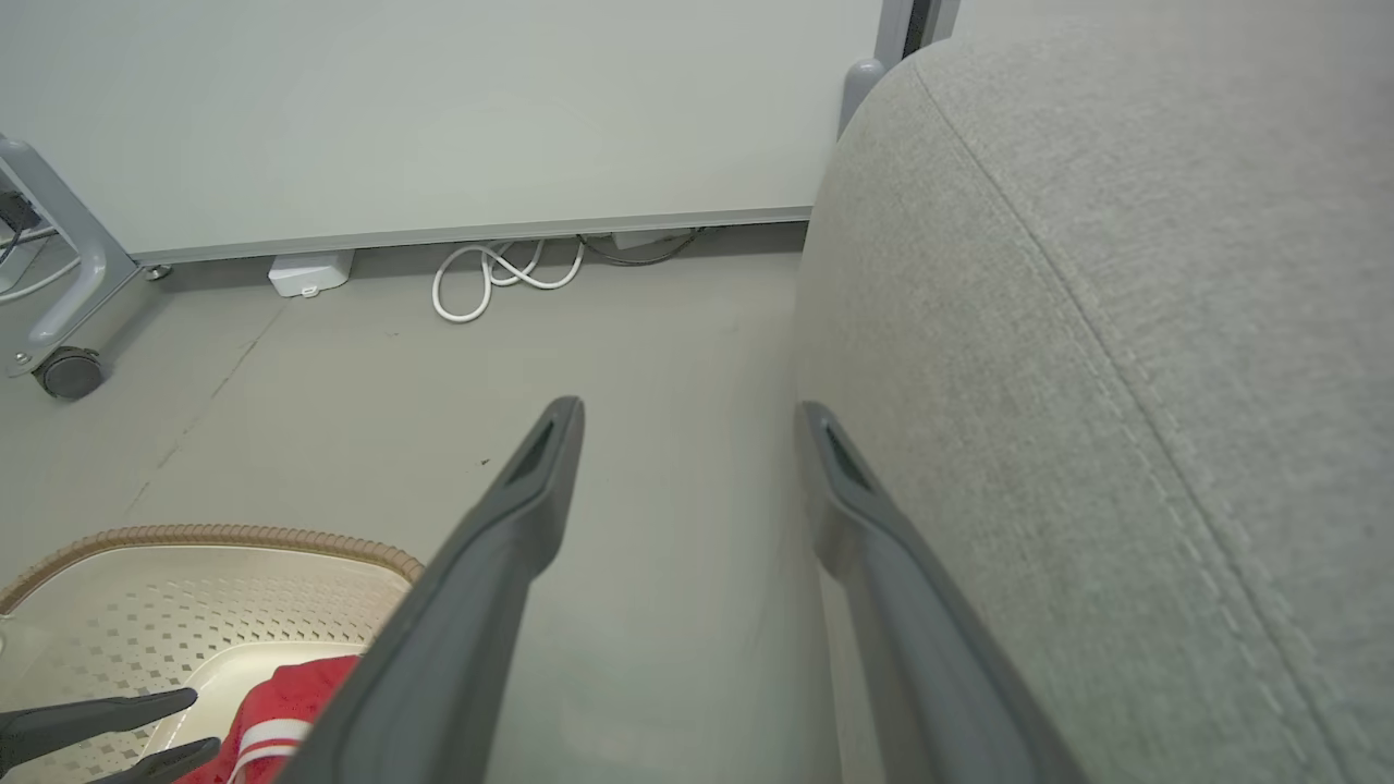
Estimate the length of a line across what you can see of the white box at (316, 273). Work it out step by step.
True span: about 9.8 cm
Edges: (269, 277), (348, 272)
Apparent span = sqrt((348 - 269)^2 + (277 - 272)^2) = 79 px
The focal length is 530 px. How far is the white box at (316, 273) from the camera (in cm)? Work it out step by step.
Distance from the camera = focal length * true span / apparent span = 530 * 9.8 / 79 = 65.7 cm
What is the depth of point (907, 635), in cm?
6.2
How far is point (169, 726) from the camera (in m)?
0.350
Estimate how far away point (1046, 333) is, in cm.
14.1
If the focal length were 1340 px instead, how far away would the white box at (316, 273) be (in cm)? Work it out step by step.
Distance from the camera = focal length * true span / apparent span = 1340 * 9.8 / 79 = 166.2 cm
